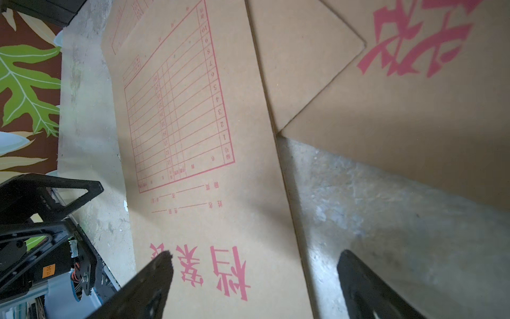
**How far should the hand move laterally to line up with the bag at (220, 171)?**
From here, 2.9 cm to the left.

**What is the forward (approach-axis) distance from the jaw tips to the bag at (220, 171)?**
The bag at (220, 171): 6.9 cm.

